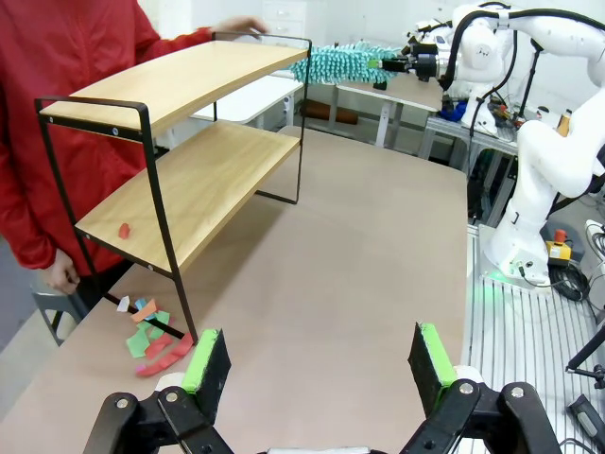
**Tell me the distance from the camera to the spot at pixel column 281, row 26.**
1810 mm

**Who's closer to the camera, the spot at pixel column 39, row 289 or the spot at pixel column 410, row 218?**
The spot at pixel column 410, row 218

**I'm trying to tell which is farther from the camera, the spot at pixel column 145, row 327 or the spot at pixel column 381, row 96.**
The spot at pixel column 381, row 96

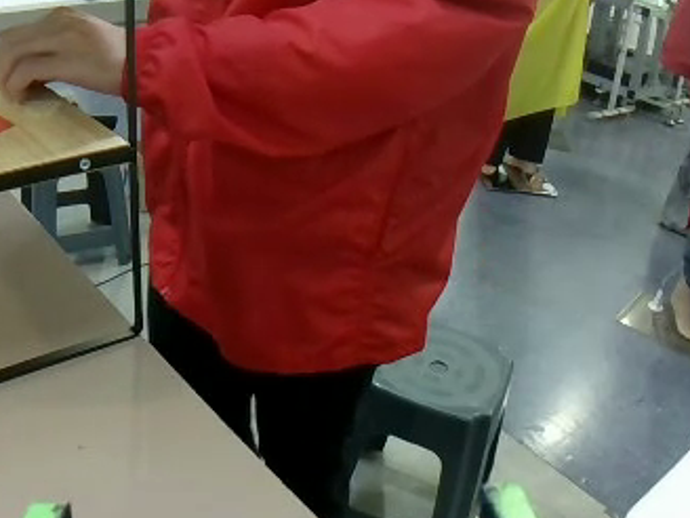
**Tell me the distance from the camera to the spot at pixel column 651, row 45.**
4686 mm

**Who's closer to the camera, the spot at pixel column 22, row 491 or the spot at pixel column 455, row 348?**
The spot at pixel column 22, row 491

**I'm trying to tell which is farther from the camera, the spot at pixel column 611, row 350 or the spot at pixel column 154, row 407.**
The spot at pixel column 611, row 350

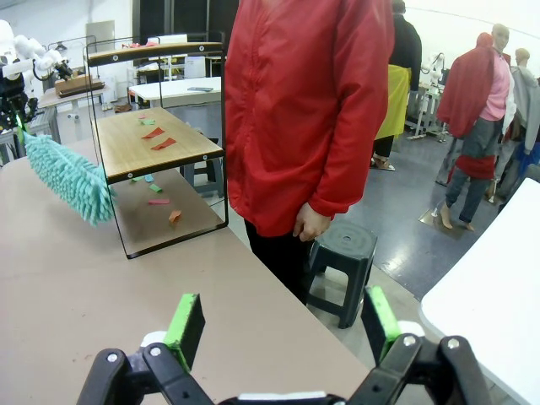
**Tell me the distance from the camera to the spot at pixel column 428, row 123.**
4461 mm

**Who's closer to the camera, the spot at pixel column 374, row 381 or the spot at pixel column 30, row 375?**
The spot at pixel column 374, row 381

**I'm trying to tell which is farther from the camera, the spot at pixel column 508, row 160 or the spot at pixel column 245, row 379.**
The spot at pixel column 508, row 160

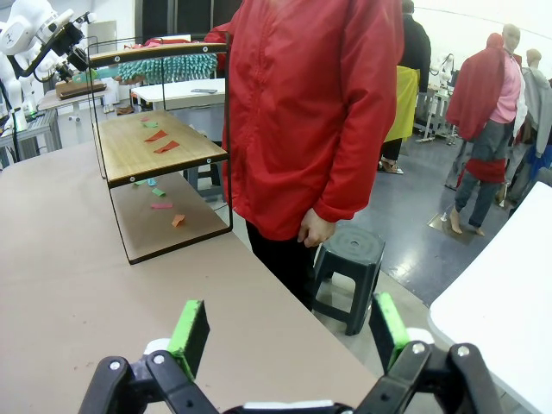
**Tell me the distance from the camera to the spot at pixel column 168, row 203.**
679 mm

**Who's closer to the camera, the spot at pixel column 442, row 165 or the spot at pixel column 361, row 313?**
The spot at pixel column 361, row 313

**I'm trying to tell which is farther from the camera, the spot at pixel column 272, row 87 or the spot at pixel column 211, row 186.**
The spot at pixel column 211, row 186

